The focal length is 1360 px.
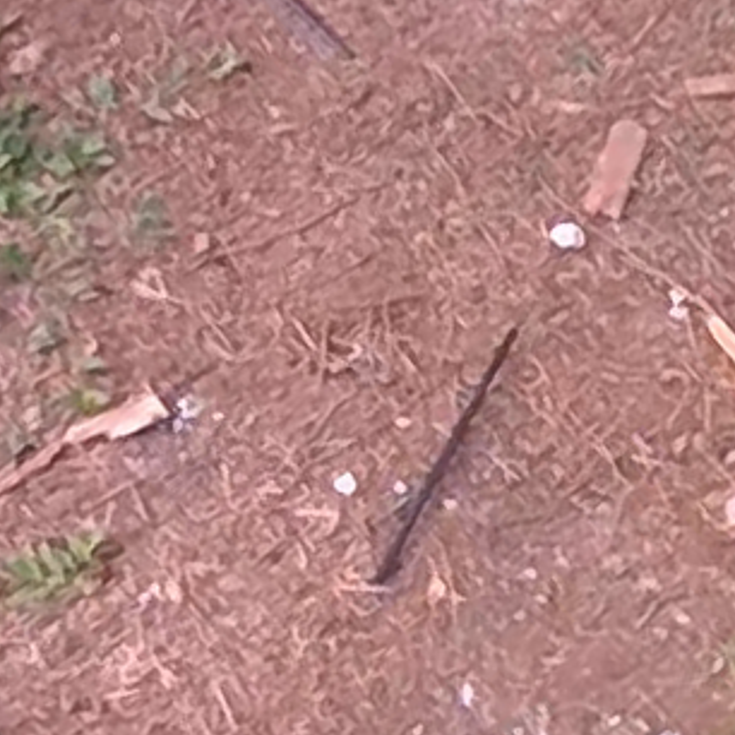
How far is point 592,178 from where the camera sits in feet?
2.97

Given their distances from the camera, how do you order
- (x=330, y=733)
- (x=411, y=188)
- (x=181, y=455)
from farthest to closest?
(x=411, y=188) > (x=181, y=455) > (x=330, y=733)

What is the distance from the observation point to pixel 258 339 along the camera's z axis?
2.811 feet

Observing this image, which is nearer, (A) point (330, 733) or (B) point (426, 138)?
(A) point (330, 733)

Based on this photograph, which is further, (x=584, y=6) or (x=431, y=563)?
(x=584, y=6)

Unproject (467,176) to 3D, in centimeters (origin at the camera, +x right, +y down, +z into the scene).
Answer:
(6.7, -12.7, 90.8)

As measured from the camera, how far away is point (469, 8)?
3.254 ft

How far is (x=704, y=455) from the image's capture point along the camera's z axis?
814mm

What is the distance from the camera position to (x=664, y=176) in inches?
35.87

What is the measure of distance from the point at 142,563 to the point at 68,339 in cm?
16.2

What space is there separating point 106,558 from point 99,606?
0.03m

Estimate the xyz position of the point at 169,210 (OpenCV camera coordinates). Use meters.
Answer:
(-0.129, -0.102, 0.902)

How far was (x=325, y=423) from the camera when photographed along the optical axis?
0.82 meters

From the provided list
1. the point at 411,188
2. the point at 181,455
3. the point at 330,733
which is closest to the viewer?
the point at 330,733

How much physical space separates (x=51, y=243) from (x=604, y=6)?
43.1 cm

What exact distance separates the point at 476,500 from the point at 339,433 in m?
0.09

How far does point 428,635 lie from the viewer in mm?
753

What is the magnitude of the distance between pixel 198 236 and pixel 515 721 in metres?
0.37

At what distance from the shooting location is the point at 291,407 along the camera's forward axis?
829 millimetres

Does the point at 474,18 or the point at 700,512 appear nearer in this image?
the point at 700,512

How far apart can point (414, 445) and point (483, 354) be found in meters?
0.08

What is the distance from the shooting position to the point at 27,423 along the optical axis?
827 mm

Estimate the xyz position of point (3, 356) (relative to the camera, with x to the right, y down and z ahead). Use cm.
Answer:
(-22.1, -0.6, 84.7)
